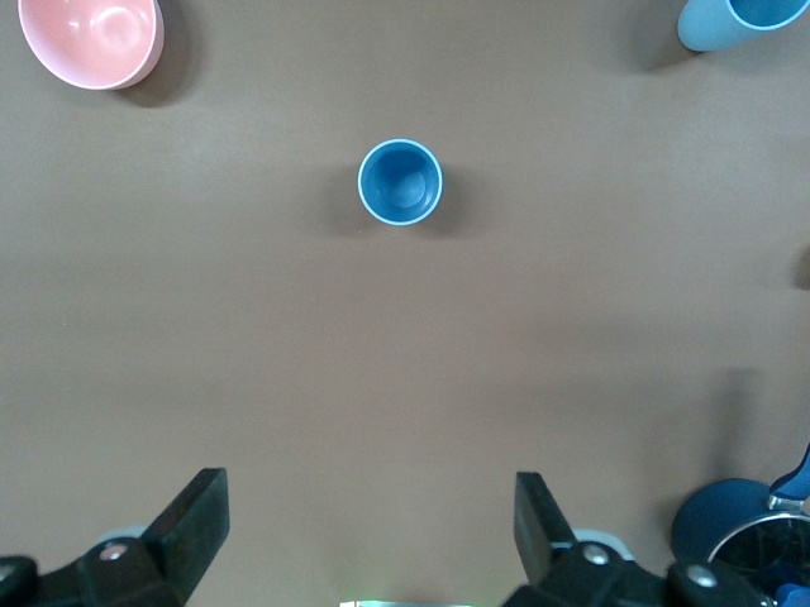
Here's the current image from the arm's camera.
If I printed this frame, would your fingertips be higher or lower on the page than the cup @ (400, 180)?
Lower

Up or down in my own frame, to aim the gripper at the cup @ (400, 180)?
Up

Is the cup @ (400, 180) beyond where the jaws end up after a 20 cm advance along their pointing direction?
Yep

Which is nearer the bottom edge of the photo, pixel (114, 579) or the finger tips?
Pixel (114, 579)

